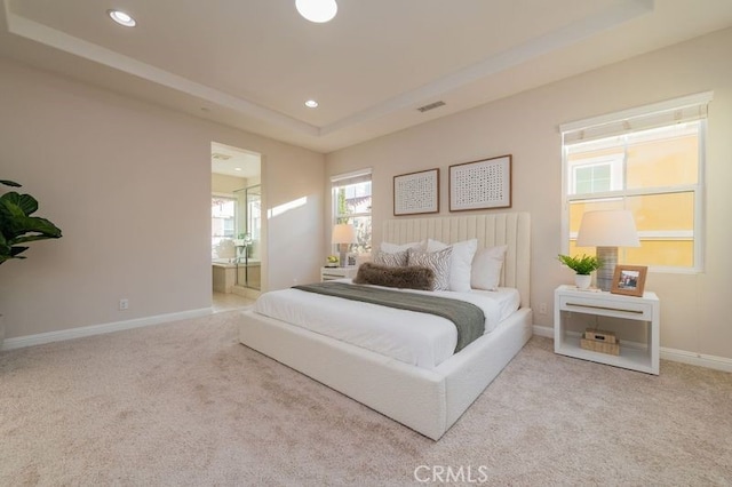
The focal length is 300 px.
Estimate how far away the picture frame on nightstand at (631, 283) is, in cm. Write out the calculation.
Edges: (612, 281), (645, 281)
True size ~ 27.6 cm
Size in pixels = 645 - 612 = 33 px
Depth = focal length * true size / size in pixels = 300 * 27.6 / 33 = 250.9 cm
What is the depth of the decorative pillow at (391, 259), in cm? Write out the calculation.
Edges: (374, 259), (408, 259)
True size ~ 37.6 cm
Size in pixels = 408 - 374 = 34 px
Depth = focal length * true size / size in pixels = 300 * 37.6 / 34 = 331.8 cm
